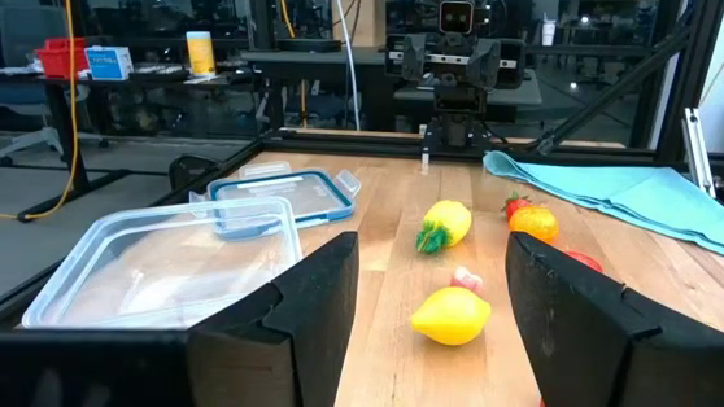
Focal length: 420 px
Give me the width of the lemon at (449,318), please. approx. 4.6 centimeters
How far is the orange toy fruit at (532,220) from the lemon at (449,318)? approx. 19.8 centimeters
